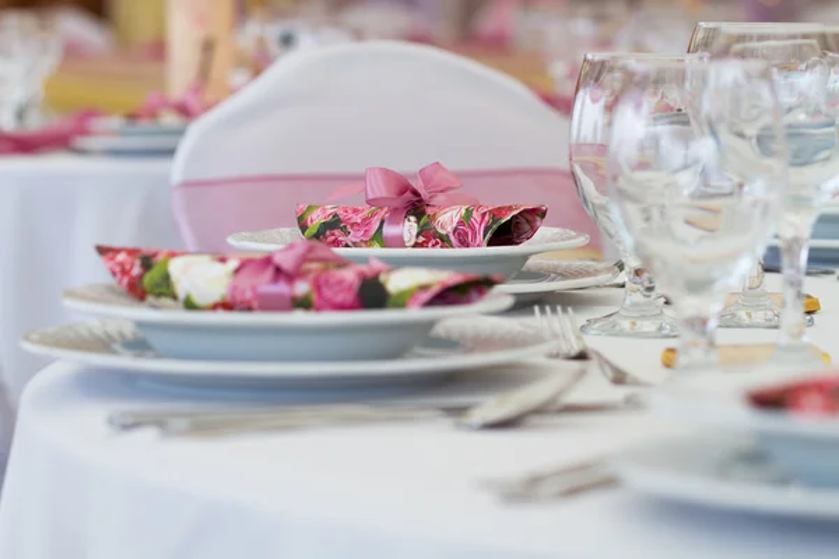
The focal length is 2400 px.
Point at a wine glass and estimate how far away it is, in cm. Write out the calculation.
Pixel: (697, 182)
Opposite edges: (697, 369), (699, 59)
Size in pixels = √((699 - 697)² + (369 - 59)²) = 310 px
True size ≈ 15.1 cm
Depth = focal length · true size / size in pixels = 2400 · 15.1 / 310 = 116.9 cm
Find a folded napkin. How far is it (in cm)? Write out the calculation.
Pixel: (284, 280)
Opposite edges: (108, 269), (502, 280)
Size in pixels = √((502 - 108)² + (280 - 269)²) = 394 px
True size ≈ 20.5 cm
Depth = focal length · true size / size in pixels = 2400 · 20.5 / 394 = 124.9 cm
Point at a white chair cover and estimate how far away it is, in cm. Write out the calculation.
Pixel: (367, 130)
Opposite edges: (178, 151), (564, 122)
Size in pixels = √((564 - 178)² + (151 - 122)²) = 387 px
True size ≈ 39.0 cm
Depth = focal length · true size / size in pixels = 2400 · 39.0 / 387 = 241.9 cm
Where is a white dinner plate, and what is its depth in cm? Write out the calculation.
Pixel: (260, 375)
Opposite edges: (25, 345), (541, 354)
Size in pixels = √((541 - 25)² + (354 - 345)²) = 516 px
True size ≈ 25.7 cm
Depth = focal length · true size / size in pixels = 2400 · 25.7 / 516 = 119.5 cm
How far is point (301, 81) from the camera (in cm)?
239.5
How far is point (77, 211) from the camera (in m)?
2.822
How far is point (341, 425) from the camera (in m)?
1.146
